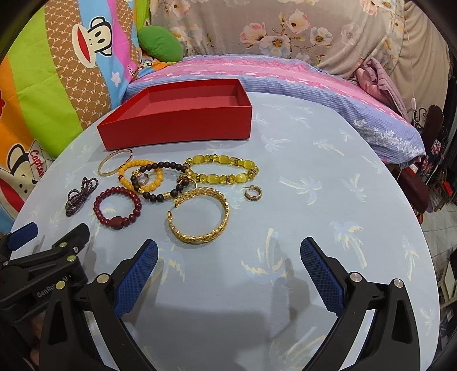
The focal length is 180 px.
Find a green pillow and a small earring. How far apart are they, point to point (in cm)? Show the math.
Green pillow: pixel (160, 46), depth: about 68.0 cm
Small earring: pixel (251, 188), depth: about 18.3 cm
Difference across the image: about 89.9 cm
Depth difference = 68.0 - 18.3 = 49.7 cm
Distance = sqrt(difference across the image^2 + depth difference^2) = sqrt(89.9^2 + 49.7^2) = 102.7 cm
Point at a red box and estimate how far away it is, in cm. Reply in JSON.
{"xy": [197, 110], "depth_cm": 20.9}
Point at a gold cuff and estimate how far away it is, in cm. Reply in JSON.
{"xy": [202, 191], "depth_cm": 17.8}
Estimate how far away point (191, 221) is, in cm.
15.7
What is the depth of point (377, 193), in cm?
17.8
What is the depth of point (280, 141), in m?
0.25
